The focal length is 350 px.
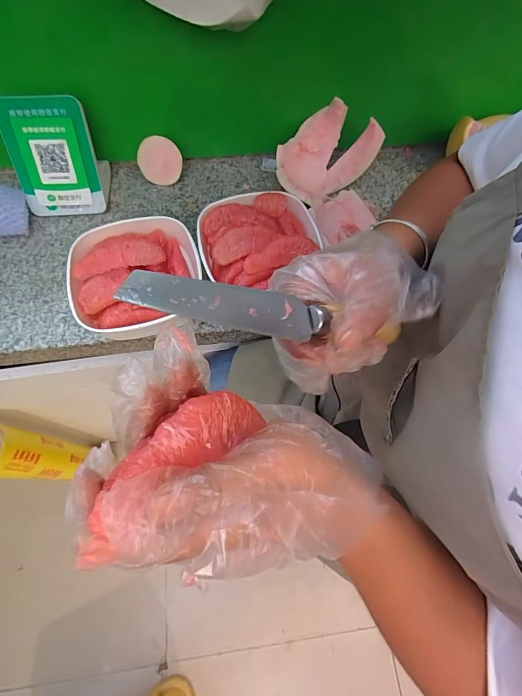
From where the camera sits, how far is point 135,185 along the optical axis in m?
0.56

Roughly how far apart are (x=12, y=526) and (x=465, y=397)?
132.6 cm

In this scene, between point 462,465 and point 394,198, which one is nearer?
point 462,465

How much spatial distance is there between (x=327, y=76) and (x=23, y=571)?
1.40 metres

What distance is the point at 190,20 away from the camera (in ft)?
1.19

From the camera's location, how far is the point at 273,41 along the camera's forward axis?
0.40 metres

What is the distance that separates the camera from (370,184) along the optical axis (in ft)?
1.90

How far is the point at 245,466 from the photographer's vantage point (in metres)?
0.17

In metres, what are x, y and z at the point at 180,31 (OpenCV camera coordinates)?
(-0.097, -0.383, 0.381)

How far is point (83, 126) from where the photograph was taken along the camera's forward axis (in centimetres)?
45.5

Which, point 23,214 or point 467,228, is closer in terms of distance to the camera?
point 467,228

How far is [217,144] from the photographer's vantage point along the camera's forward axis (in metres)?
0.60

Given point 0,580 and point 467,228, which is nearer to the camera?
point 467,228

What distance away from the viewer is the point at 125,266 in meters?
0.44

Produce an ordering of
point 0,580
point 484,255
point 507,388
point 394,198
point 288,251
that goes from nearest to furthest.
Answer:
point 507,388 → point 484,255 → point 288,251 → point 394,198 → point 0,580

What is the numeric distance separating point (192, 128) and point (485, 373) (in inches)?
23.19

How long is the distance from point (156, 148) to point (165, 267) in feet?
0.69

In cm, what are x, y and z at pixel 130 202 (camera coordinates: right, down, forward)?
(-21.2, -24.3, 55.0)

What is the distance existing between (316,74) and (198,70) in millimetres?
180

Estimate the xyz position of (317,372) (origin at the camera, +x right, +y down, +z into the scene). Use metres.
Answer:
(0.033, 0.012, 0.212)

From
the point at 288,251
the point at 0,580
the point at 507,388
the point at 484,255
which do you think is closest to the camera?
the point at 507,388

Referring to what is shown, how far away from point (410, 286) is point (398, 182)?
1.532ft

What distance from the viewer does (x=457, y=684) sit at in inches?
9.54
